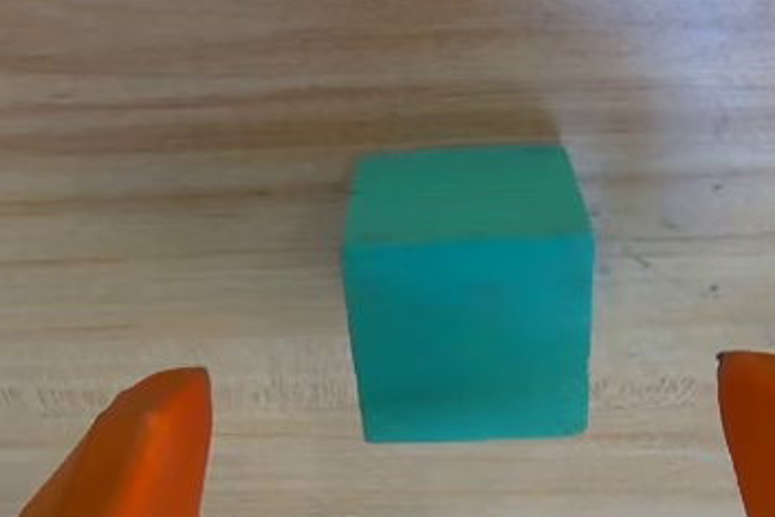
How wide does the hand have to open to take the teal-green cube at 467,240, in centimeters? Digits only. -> 3.9
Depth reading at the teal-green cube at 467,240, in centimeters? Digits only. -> 13.6
